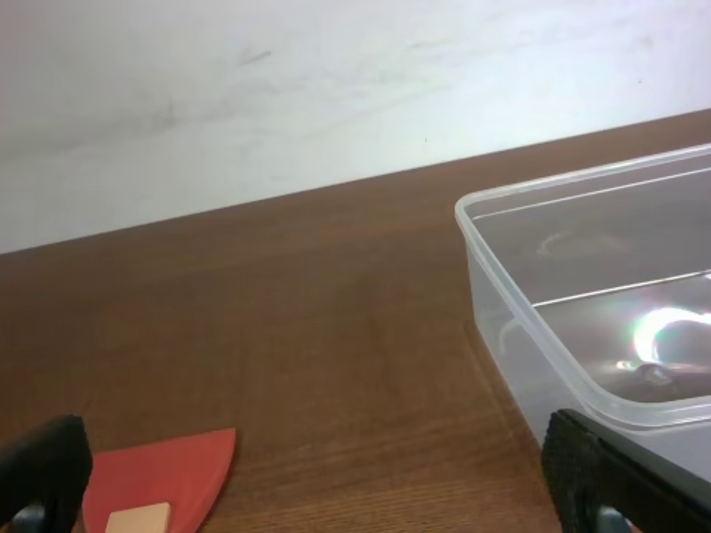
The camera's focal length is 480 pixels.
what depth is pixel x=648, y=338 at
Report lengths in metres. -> From where the picture was taken, pixel x=648, y=338 is about 0.326 m away.
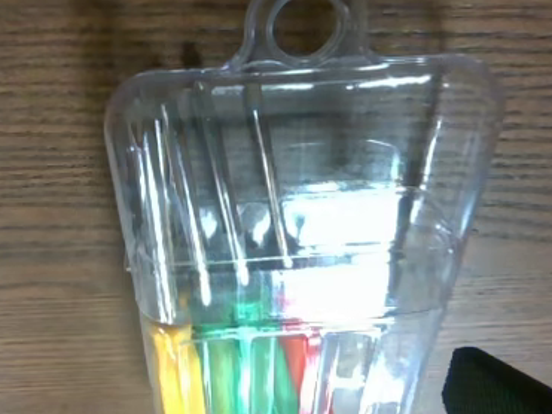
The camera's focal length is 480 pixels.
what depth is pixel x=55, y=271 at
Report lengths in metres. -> From where the picture was taken, pixel x=55, y=271 is about 0.118 m away.
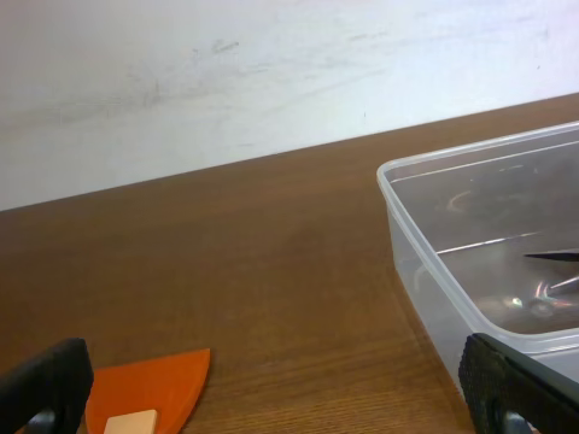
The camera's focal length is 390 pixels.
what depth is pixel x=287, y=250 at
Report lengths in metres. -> From where the picture was taken, pixel x=287, y=250 is about 0.405 m away.
